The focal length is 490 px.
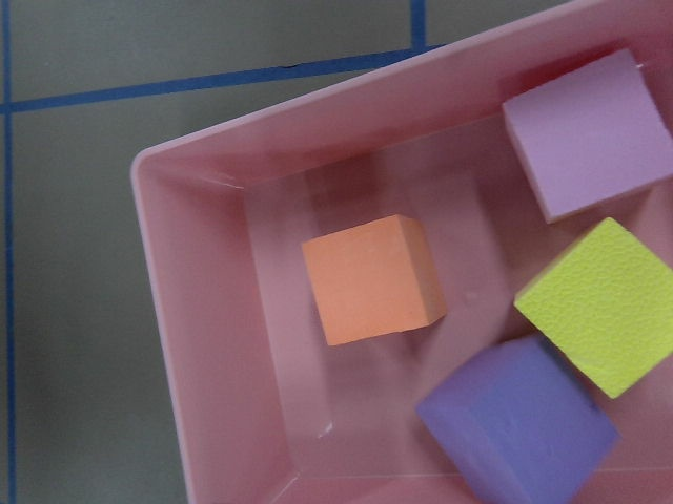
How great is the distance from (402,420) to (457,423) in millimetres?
83

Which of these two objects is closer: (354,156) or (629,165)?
(629,165)

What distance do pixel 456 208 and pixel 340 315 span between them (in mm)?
105

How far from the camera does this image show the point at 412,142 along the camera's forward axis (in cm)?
32.1

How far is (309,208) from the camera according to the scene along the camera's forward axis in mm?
350

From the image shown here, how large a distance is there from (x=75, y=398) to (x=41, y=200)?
0.192m

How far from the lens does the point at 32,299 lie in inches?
18.57

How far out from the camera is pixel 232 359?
316mm

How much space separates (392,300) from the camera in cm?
26.4

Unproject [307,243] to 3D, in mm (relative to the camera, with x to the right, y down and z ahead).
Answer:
(-17, -4, 285)

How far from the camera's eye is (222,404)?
11.83 inches

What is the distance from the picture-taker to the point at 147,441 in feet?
1.369

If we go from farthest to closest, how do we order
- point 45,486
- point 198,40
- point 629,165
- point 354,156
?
point 45,486 → point 198,40 → point 354,156 → point 629,165

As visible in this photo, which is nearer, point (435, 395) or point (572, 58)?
point (572, 58)

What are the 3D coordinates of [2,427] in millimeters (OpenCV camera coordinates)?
(-340, 181, 490)

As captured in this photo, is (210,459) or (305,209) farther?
(305,209)

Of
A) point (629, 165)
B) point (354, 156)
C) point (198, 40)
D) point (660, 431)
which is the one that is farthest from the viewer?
point (198, 40)

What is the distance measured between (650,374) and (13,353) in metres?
0.543

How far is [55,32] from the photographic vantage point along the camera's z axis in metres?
0.455

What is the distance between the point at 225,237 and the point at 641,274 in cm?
24.5

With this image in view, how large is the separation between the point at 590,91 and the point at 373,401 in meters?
0.227

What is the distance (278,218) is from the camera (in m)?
0.360

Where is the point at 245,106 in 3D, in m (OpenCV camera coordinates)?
(-0.071, -0.112, 0.377)
